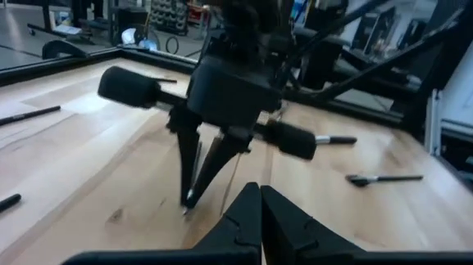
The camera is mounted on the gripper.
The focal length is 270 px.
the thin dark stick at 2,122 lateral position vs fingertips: left by 28.0 cm
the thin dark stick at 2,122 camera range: 29.8 cm
